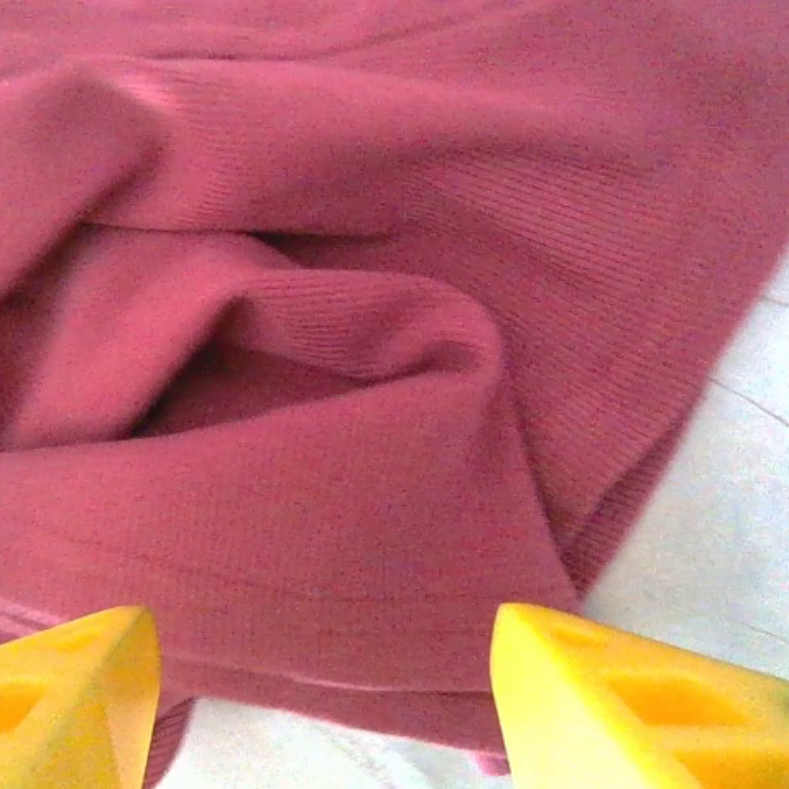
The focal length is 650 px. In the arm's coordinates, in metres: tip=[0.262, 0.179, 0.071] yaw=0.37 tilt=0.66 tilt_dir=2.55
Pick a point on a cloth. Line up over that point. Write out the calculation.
Cloth: pixel (296, 327)
Where the gripper would land: (383, 598)
Error right in the image ≈ -0.018 m
Error up in the image ≈ 0.052 m
Image right, in the arm's axes = (cos(yaw), sin(yaw)) = (cos(0.37), sin(0.37)) = (0.932, 0.362)
Image up, in the arm's axes = (-sin(yaw), cos(yaw)) = (-0.362, 0.932)
Move = error right × image right + error up × image up = -0.018 × (0.932, 0.362) + 0.052 × (-0.362, 0.932) = (-0.036, 0.042) m
Target = tip + move = (0.262, 0.179) + (-0.036, 0.042) = (0.226, 0.221) m
Length of the move = √((-0.036)² + 0.042²) = 0.055 m
Lined up before moving (within 0.02 m)? 0.055 ≥ 0.02, so no
